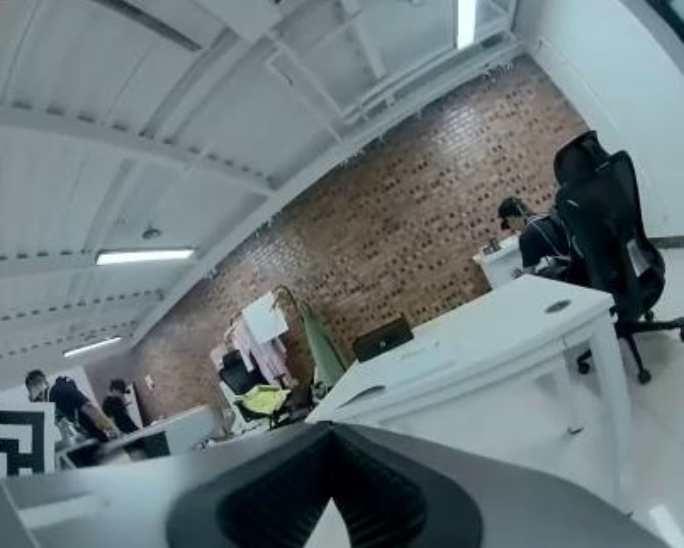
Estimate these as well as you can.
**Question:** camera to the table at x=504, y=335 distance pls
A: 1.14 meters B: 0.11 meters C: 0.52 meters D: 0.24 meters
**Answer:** C

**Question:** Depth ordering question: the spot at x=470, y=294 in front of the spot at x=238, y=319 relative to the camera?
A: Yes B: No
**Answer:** A

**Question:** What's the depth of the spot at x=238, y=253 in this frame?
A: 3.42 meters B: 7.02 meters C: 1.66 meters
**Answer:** A

